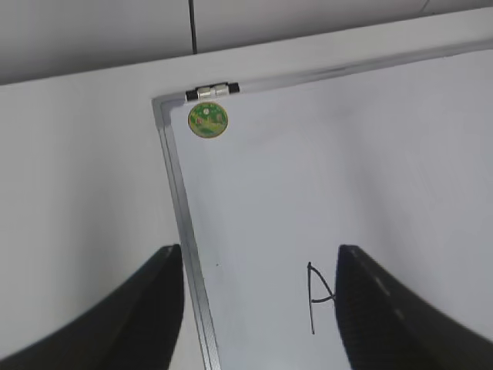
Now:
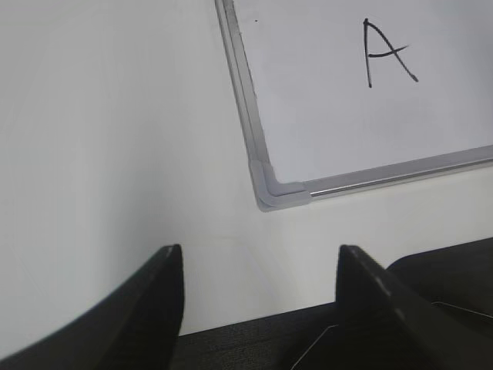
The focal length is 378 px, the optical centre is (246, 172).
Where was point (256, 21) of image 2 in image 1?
[217, 265]
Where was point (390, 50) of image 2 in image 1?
[329, 295]
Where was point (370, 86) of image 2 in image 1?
[313, 333]
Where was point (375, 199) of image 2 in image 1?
out of view
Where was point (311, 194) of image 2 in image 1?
out of view
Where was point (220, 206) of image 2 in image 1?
out of view
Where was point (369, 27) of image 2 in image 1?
[312, 271]
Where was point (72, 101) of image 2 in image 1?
hidden
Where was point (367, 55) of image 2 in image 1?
[311, 301]
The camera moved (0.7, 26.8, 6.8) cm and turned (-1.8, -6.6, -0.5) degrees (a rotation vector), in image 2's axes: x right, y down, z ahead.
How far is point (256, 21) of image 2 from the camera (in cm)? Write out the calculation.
In image 1: (217, 265)
Lens distortion: small
Without the rotation = (217, 265) rotated by (1.8, 6.6, 0.5) degrees = (260, 252)
Shift in y = 252 - 21 = 231 px
Pixels from centre = 252 - 172 = 80 px
Depth = (focal length * move down - pixels from centre * move ahead) / shift = (378 * 26.8 - 80 * 6.8) / 231 = (10130.4 - 544) / 231 = 9586.4 / 231 = 41.5 cm
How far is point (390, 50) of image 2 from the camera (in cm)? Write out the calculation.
In image 1: (329, 295)
Lens distortion: small
Without the rotation = (329, 295) rotated by (1.8, 6.6, 0.5) degrees = (374, 287)
Shift in y = 287 - 50 = 237 px
Pixels from centre = 287 - 172 = 115 px
Depth = (focal length * move down - pixels from centre * move ahead) / shift = (378 * 26.8 - 115 * 6.8) / 237 = (10130.4 - 782) / 237 = 9348.4 / 237 = 39.4 cm
